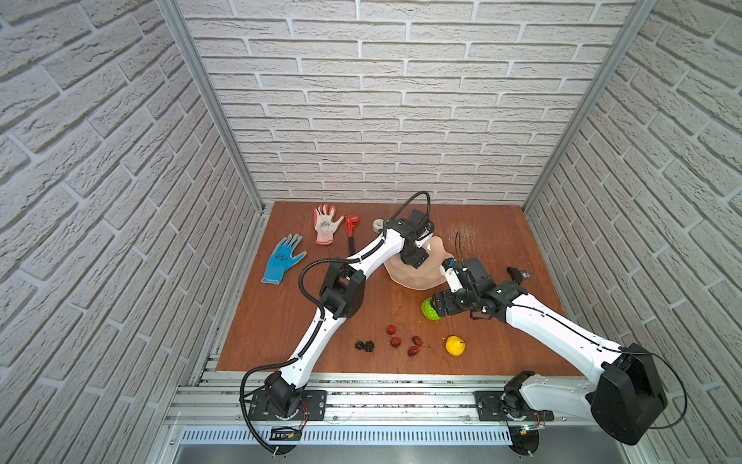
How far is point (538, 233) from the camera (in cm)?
122.1
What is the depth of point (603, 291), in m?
0.85
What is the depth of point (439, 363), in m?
0.83
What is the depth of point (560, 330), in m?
0.50
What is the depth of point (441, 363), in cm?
83.4
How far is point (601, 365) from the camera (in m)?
0.43
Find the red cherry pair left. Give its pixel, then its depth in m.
(391, 330), 0.871 m
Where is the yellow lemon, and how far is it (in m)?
(455, 346), 0.818 m
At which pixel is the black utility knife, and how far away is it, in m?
(517, 276), 1.015 m
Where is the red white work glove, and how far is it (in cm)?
(325, 224), 116.1 cm
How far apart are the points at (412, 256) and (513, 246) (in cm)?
46.5
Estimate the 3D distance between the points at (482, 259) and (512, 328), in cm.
53.4
